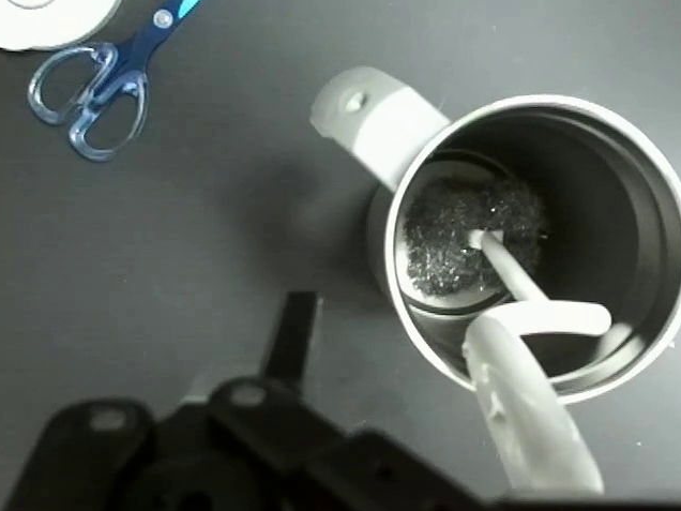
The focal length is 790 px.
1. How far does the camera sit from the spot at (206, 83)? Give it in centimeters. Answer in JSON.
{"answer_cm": 44.2}
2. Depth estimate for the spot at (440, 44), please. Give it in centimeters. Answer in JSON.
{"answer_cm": 43.7}
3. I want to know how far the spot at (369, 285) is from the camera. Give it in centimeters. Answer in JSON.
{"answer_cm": 44.5}
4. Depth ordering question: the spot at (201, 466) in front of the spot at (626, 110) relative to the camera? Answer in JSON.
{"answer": true}
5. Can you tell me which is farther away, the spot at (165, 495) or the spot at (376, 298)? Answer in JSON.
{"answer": "spot at (376, 298)"}
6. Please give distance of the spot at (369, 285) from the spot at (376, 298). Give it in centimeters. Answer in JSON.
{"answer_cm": 0.8}
